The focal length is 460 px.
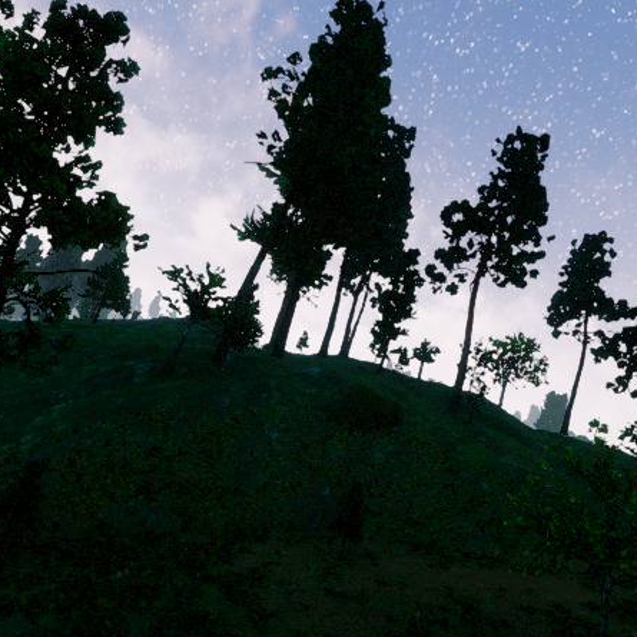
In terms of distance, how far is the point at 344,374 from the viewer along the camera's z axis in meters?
48.7

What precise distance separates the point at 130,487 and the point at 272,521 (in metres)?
7.90

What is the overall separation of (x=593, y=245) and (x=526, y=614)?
6282 centimetres

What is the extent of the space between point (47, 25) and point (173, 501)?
76.7 ft

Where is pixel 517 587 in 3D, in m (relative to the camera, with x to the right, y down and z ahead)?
(9.45, 12.62, 21.52)

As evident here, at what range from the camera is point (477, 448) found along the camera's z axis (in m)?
38.2

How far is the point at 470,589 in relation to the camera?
811 inches

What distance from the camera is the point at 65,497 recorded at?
25.4 metres

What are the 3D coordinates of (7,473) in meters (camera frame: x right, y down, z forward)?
(-17.72, 8.82, 29.59)

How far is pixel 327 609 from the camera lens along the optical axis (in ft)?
56.6

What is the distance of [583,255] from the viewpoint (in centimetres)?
6149

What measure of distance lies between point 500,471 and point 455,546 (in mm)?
10774

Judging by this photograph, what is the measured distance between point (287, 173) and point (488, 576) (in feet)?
159

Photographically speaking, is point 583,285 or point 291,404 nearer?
point 291,404

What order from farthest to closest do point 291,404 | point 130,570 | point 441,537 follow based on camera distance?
1. point 291,404
2. point 441,537
3. point 130,570

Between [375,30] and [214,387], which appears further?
[375,30]

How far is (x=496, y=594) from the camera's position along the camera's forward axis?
20.3 m

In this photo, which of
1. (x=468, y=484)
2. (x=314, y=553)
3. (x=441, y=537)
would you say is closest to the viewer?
(x=314, y=553)

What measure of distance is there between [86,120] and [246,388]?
25.8 meters

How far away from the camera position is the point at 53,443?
109ft

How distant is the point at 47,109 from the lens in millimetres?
19484

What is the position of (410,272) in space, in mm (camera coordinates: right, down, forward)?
(11622, -5760, 55875)

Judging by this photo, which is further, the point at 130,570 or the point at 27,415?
the point at 27,415
